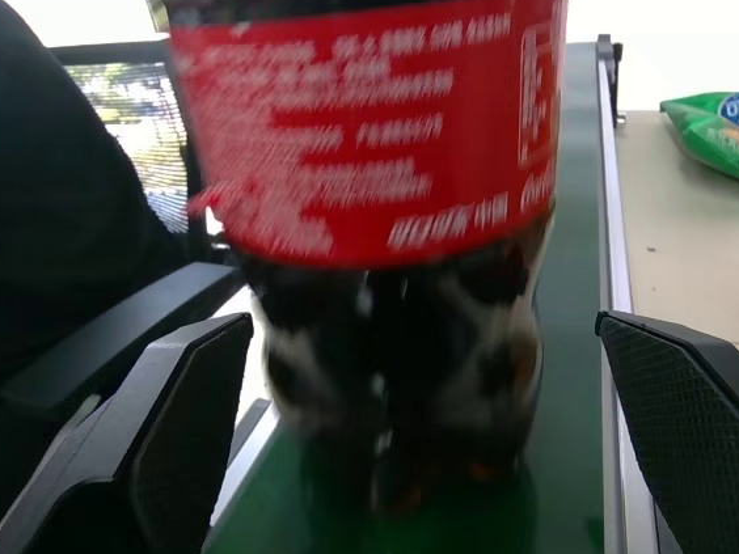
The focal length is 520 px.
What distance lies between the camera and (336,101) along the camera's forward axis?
0.068 metres

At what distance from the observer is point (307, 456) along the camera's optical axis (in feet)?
0.426

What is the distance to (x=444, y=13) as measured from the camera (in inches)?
2.51

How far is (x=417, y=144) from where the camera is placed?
0.231 ft

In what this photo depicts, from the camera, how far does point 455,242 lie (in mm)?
80

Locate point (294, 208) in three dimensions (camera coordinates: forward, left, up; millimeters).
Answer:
(78, 11, 10)

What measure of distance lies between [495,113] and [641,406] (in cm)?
5.5

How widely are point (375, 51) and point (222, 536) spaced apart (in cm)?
10.6

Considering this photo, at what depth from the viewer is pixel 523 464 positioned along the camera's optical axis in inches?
4.72

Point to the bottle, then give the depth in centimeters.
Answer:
[379,198], 7.4 centimeters

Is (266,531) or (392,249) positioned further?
(266,531)

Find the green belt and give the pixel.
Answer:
(577, 354)

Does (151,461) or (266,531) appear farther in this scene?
(266,531)

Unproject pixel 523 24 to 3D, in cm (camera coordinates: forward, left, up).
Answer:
(6.9, -2.1, 3.4)

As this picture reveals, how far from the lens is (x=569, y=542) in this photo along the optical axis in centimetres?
10.4

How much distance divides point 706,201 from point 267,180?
38.0 cm

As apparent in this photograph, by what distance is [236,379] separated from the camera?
0.297 feet

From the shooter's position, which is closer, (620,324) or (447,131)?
(447,131)

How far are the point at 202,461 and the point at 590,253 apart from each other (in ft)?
0.549
